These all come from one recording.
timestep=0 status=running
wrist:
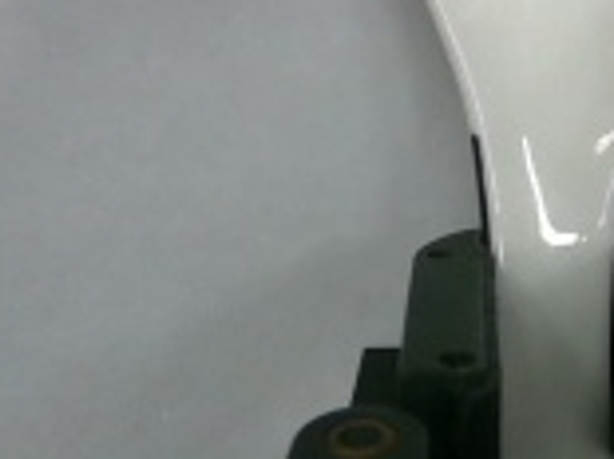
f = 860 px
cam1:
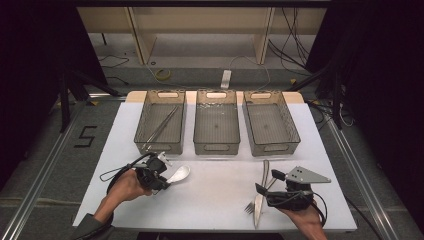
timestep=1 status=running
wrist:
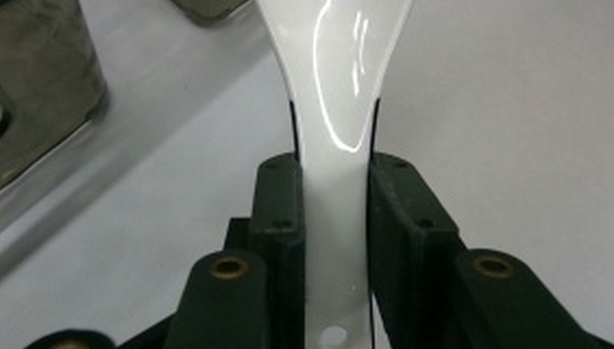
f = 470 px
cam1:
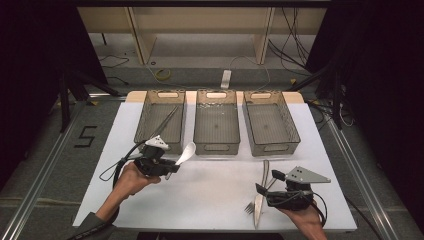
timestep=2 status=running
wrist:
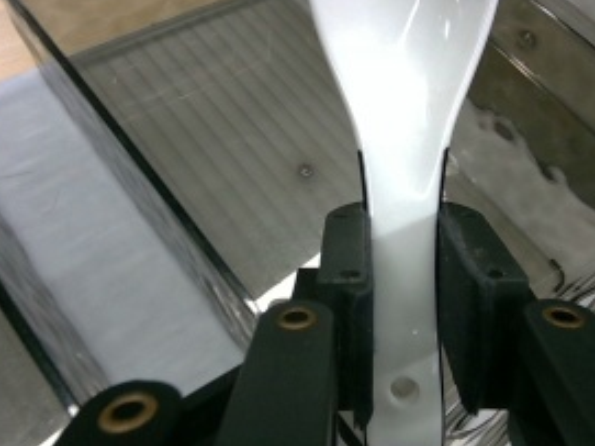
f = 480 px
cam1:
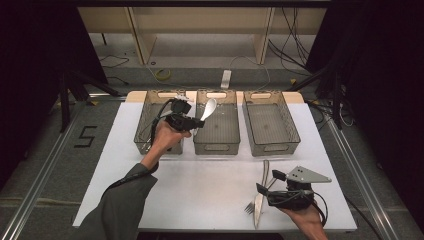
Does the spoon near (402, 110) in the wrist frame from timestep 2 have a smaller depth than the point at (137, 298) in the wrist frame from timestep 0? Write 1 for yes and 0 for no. 1
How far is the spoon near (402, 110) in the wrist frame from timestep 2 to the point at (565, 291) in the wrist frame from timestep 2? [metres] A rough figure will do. 0.19
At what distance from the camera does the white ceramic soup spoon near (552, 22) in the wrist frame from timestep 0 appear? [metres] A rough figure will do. 0.09
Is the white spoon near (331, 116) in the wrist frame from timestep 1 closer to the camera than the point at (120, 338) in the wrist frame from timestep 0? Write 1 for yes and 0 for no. 1
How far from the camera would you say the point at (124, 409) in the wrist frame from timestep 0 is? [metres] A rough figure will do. 0.12
